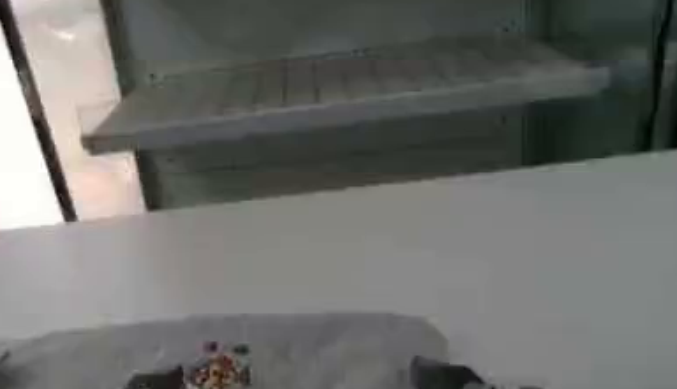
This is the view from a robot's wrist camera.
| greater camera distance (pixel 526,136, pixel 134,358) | pixel 526,136 |
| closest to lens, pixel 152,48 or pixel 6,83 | pixel 152,48 |
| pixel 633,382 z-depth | 0.26 m |
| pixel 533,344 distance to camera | 0.29 m |
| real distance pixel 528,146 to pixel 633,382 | 1.20 m |
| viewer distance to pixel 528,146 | 1.41 m |
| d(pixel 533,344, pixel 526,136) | 1.18 m |
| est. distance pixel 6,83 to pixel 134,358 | 1.59 m |
